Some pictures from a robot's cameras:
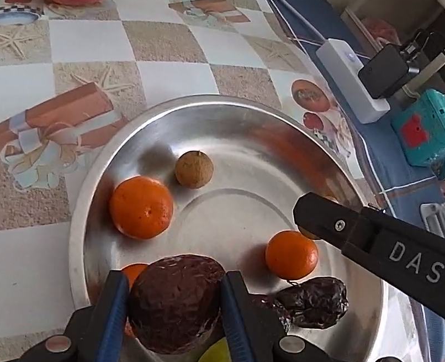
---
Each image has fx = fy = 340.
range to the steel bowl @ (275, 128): 0.260 m
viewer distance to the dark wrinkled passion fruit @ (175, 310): 0.105 m
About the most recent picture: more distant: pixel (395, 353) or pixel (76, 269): pixel (395, 353)
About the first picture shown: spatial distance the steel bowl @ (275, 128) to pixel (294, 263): 0.105 m
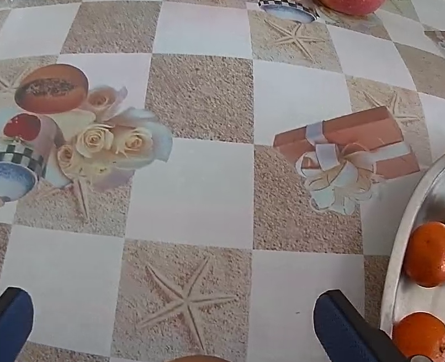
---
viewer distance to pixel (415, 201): 0.158 m
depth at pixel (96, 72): 0.201 m
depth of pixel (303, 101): 0.207 m
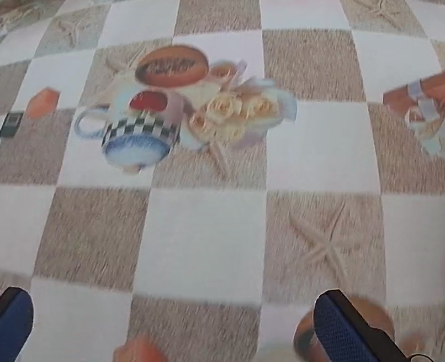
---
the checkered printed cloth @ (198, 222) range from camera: 0.179 m
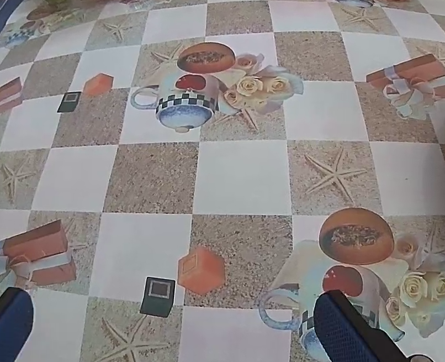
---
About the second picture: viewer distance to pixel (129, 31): 0.217 m
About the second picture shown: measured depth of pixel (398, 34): 0.261 m
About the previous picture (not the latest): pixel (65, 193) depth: 0.194 m
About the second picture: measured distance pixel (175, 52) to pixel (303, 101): 0.089 m
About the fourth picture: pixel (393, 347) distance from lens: 0.074 m
